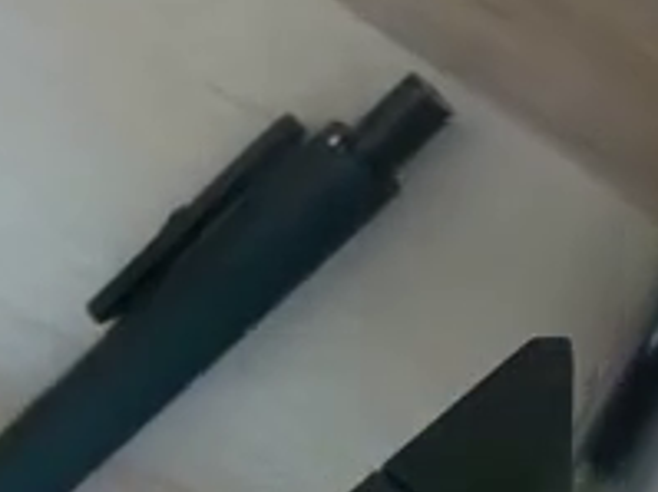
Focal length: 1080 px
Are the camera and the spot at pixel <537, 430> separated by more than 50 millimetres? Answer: yes
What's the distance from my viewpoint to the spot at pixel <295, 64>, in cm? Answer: 11.2 centimetres
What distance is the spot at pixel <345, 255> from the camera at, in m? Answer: 0.116 metres
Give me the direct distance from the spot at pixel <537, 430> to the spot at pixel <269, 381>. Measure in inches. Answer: 1.8 inches
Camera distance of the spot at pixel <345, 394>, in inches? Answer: 4.8 inches
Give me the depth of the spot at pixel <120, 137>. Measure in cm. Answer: 11.7 centimetres
